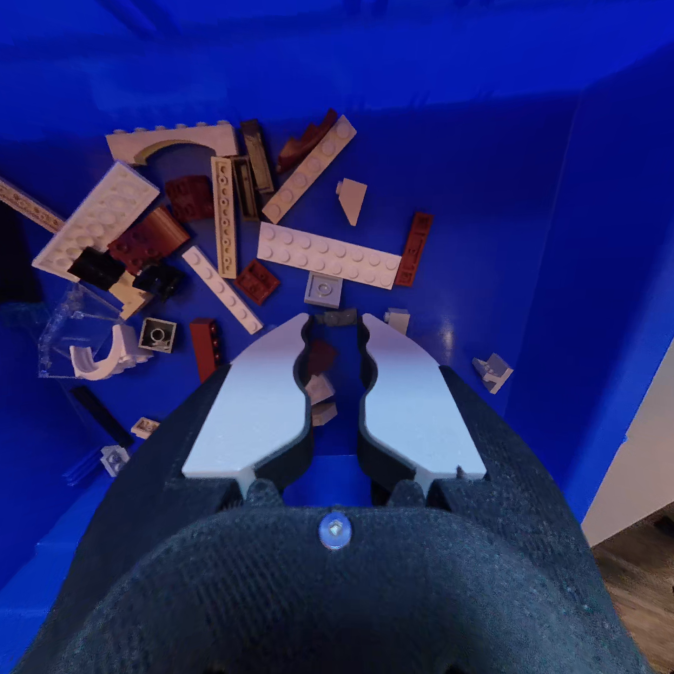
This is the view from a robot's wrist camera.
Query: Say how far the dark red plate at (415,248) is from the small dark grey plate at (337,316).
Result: 1.9 in.
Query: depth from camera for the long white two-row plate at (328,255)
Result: 5.1 in.
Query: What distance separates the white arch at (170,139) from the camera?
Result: 4.2 in.
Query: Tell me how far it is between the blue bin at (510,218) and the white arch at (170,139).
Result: 5.6 in.
